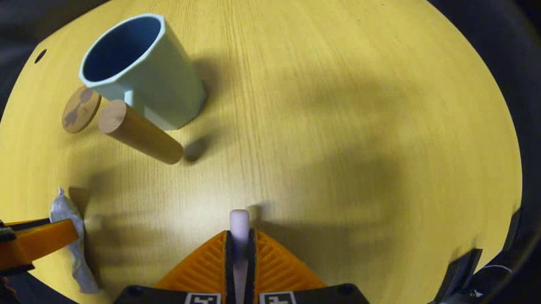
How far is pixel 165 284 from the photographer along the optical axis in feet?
0.24

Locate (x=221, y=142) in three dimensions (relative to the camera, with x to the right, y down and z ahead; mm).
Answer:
(-42, -9, 182)

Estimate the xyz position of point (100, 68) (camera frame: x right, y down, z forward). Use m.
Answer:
(-0.132, -0.075, 0.118)

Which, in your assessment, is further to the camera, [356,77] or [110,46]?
[356,77]

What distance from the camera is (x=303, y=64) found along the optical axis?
0.651ft

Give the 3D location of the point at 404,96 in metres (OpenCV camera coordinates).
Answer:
(0.141, -0.062, 0.186)

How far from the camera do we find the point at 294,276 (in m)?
0.09

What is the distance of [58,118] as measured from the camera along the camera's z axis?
19.9 centimetres

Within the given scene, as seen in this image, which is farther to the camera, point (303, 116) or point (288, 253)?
point (303, 116)

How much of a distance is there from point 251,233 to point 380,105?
0.554ft

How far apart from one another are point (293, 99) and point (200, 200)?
130 mm

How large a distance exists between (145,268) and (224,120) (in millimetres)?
180

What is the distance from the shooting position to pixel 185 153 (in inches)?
7.13

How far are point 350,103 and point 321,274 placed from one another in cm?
17.0

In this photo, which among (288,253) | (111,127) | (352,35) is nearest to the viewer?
(111,127)

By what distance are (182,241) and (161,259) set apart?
33mm

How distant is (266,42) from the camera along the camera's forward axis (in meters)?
0.21

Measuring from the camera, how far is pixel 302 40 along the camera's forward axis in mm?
208

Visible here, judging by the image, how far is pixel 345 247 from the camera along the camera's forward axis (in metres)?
0.15

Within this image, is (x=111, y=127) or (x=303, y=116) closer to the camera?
(x=111, y=127)

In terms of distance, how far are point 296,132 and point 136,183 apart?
0.522 ft

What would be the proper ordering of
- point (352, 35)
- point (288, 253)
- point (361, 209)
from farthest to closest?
point (352, 35), point (361, 209), point (288, 253)

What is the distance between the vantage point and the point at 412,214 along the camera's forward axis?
15.7 cm
